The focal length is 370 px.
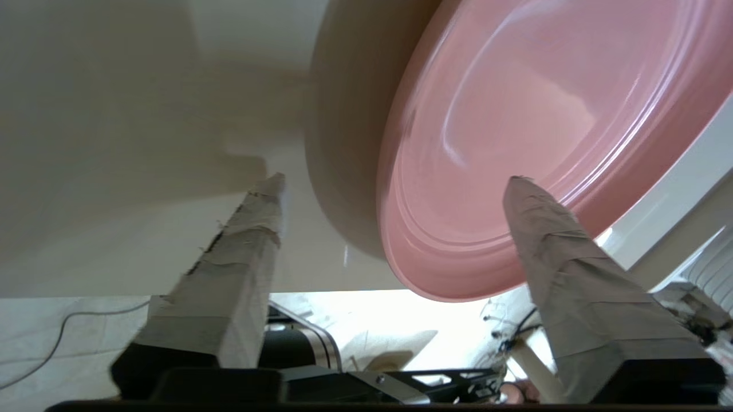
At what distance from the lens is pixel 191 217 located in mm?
132

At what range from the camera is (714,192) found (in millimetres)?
367

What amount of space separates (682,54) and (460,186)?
0.122 metres

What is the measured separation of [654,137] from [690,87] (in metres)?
0.026

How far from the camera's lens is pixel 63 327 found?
1.226 metres

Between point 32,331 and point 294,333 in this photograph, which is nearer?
point 294,333

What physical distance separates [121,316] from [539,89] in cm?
155.0

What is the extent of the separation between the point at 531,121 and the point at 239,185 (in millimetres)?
134

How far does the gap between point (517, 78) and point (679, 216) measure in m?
0.352

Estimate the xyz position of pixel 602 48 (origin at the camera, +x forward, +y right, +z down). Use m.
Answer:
(0.165, 0.105, -0.074)

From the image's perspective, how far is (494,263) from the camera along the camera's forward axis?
0.656 feet

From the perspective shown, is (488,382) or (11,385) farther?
(11,385)

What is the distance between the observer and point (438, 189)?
0.167m

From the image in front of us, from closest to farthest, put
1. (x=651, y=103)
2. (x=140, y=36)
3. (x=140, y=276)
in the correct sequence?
(x=140, y=36) → (x=140, y=276) → (x=651, y=103)

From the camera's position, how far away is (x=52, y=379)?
132.0 cm

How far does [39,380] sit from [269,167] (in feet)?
5.726

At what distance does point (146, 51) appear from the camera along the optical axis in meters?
0.104

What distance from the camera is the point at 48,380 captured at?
4.309 feet

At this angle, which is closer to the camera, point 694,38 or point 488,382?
point 694,38

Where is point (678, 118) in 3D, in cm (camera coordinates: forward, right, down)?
(18.1, 15.4, -4.7)

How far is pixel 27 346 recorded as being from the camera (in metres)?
1.210

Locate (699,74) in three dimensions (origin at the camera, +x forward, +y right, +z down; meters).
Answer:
(0.173, 0.157, -0.065)

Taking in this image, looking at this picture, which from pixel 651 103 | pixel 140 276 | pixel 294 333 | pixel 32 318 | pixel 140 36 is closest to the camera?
pixel 140 36
